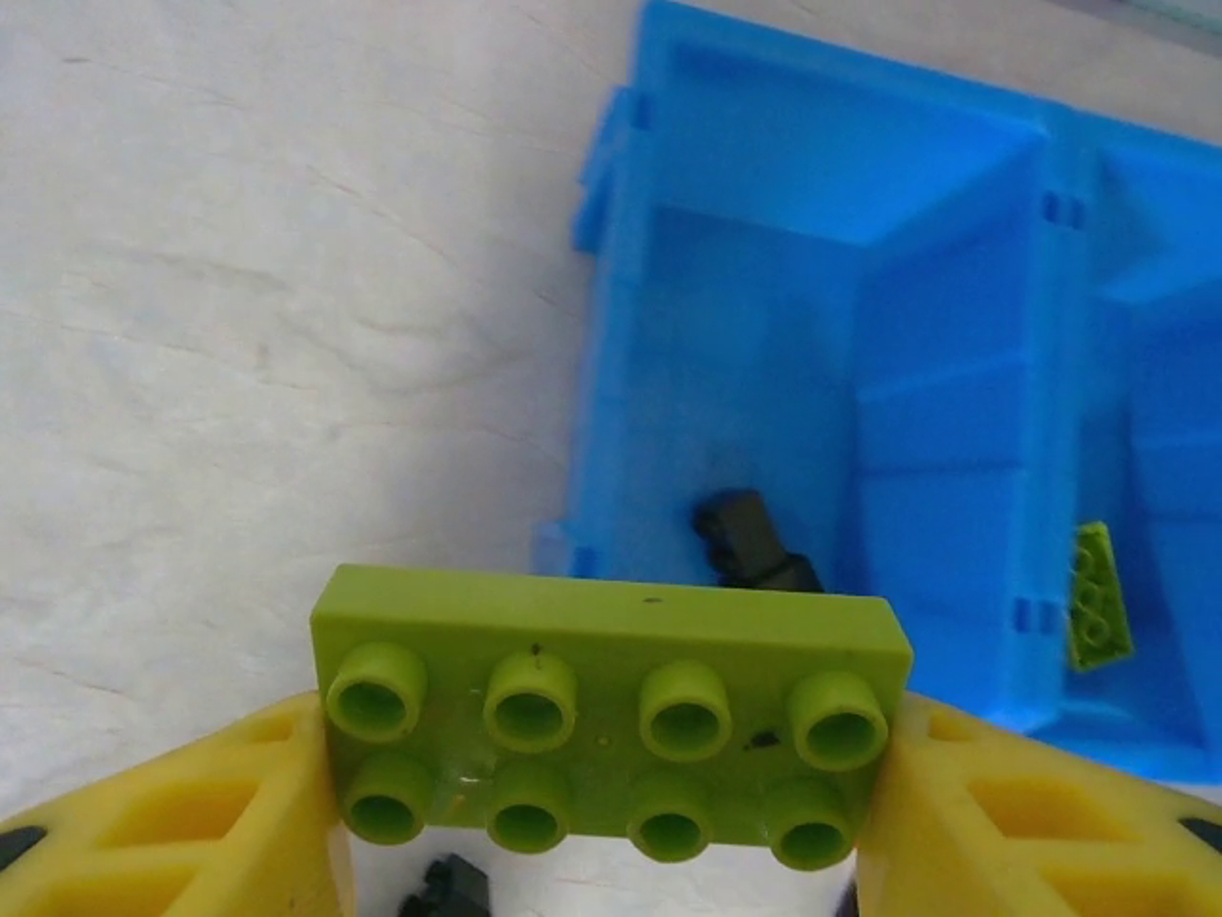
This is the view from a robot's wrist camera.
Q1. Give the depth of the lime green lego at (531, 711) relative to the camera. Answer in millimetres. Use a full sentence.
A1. Along the camera's viewing axis, the lime green lego at (531, 711) is 82 millimetres out.

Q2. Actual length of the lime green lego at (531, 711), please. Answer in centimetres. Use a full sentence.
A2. At its longest, the lime green lego at (531, 711) measures roughly 6 centimetres.

